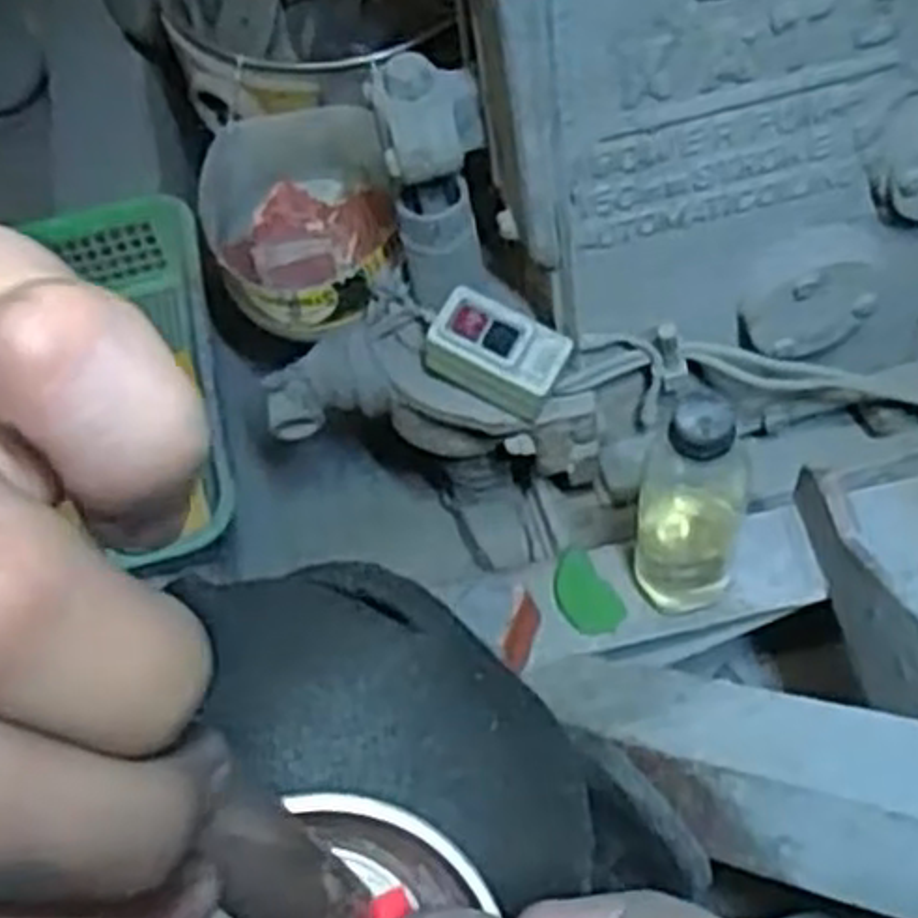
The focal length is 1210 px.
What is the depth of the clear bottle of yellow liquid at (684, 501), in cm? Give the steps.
Endpoints: (713, 392), (664, 612)
Physical span ≈ 12.1 cm
Apparent span = √((713 − 664)² + (612 − 392)²) = 225 px
Depth = focal length × physical span / apparent span = 1210 × 12.1 / 225 = 65.1 cm
